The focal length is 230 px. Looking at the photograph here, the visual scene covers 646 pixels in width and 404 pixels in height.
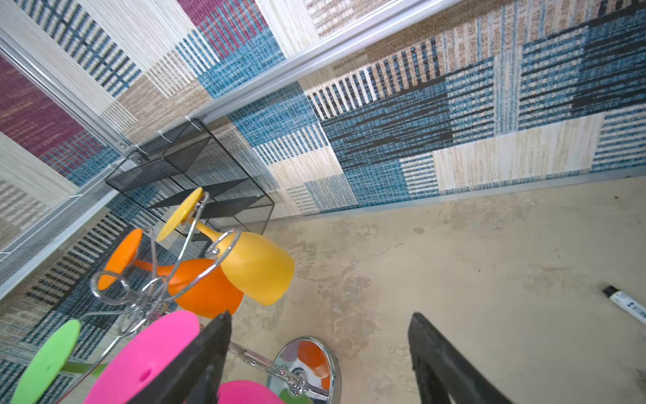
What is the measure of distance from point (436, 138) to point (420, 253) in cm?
22.6

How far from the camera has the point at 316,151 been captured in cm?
57.7

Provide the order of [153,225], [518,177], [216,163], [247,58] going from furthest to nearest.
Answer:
[153,225] > [216,163] > [518,177] > [247,58]

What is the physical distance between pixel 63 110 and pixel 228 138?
475 millimetres

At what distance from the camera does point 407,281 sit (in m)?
0.444

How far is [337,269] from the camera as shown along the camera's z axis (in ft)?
1.762

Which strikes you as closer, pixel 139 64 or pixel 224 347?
pixel 224 347

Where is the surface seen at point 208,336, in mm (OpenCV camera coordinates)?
(-39, 44, 79)

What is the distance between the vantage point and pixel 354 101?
463 mm

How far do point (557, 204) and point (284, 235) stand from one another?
2.055ft

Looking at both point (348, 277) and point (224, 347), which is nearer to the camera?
point (224, 347)

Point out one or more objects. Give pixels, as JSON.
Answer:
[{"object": "marker", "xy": [626, 307]}]

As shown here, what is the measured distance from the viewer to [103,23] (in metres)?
0.458

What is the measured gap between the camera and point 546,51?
13.28 inches

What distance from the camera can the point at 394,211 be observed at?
0.572 m

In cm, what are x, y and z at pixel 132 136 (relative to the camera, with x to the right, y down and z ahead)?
(-57.5, -18.1, 69.7)

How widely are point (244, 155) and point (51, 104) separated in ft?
1.737

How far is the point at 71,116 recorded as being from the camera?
64.5 centimetres
